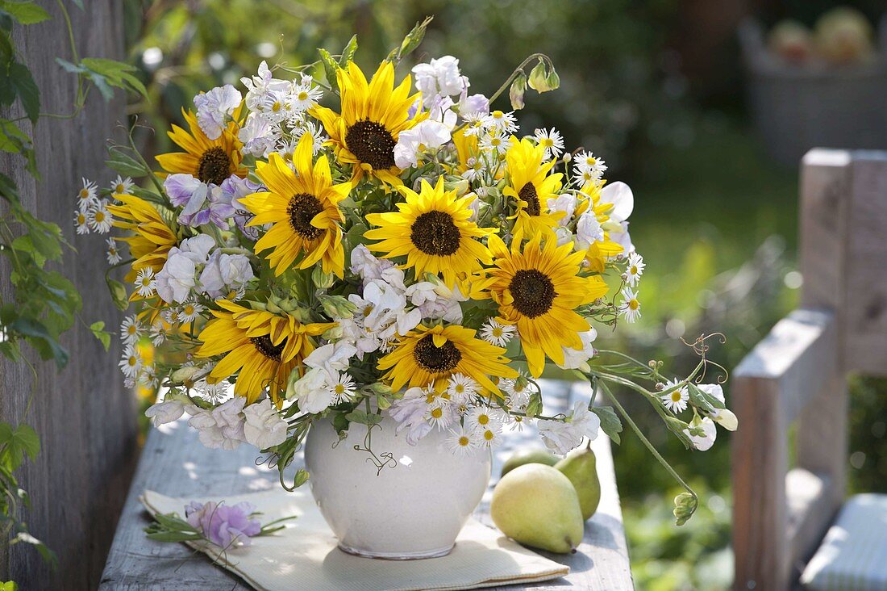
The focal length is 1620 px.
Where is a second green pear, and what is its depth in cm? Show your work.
Position in the image: (583, 478)
Edge pixels: (575, 450), (593, 513)
Size in pixels = sqrt((593 - 575)^2 + (513 - 450)^2) = 66 px
Physical size ≈ 6.1 cm
Distance = focal length * physical size / size in pixels = 1620 * 6.1 / 66 = 149.7 cm
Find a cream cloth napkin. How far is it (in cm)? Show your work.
Position in the image: (348, 572)
Edge pixels: (150, 511), (568, 572)
Size in pixels = sqrt((568 - 150)^2 + (572 - 511)^2) = 422 px
Physical size ≈ 36.5 cm
Distance = focal length * physical size / size in pixels = 1620 * 36.5 / 422 = 140.1 cm
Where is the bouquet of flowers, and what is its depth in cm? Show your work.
Position in the image: (377, 263)
Edge pixels: (76, 219), (701, 338)
Size in pixels = sqrt((701 - 76)^2 + (338 - 219)^2) = 636 px
Physical size ≈ 49.9 cm
Distance = focal length * physical size / size in pixels = 1620 * 49.9 / 636 = 127.1 cm
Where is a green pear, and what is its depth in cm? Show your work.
Position in the image: (539, 509)
Edge pixels: (499, 479), (581, 540)
Size in pixels = sqrt((581 - 499)^2 + (540 - 479)^2) = 102 px
Physical size ≈ 8.9 cm
Distance = focal length * physical size / size in pixels = 1620 * 8.9 / 102 = 141.4 cm
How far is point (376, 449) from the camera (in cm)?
133.9
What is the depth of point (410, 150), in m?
1.24
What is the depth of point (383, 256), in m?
1.25
